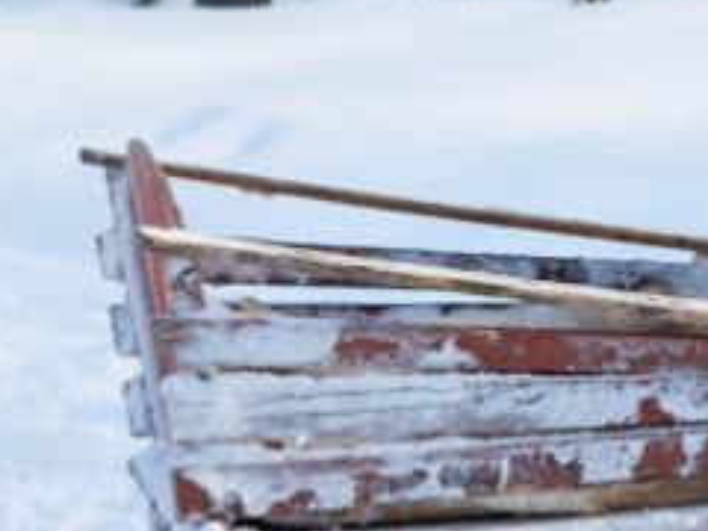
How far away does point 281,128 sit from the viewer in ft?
39.4

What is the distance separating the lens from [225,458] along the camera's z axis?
5.72 metres

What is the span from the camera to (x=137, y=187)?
623cm

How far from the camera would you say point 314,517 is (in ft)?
19.0
